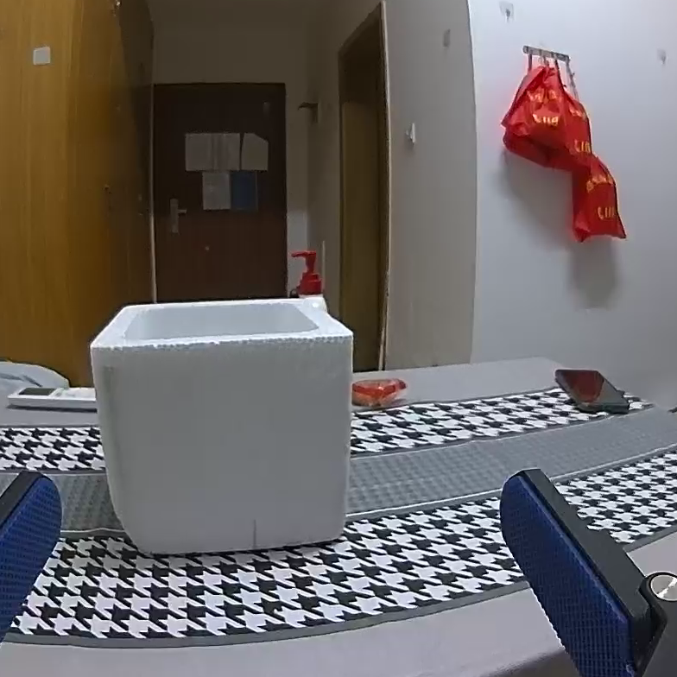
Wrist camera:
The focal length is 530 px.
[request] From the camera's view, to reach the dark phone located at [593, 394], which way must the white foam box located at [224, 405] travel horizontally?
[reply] Right
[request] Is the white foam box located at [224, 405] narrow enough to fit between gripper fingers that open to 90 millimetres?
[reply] No
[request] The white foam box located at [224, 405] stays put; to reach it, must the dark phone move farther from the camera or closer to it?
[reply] Closer
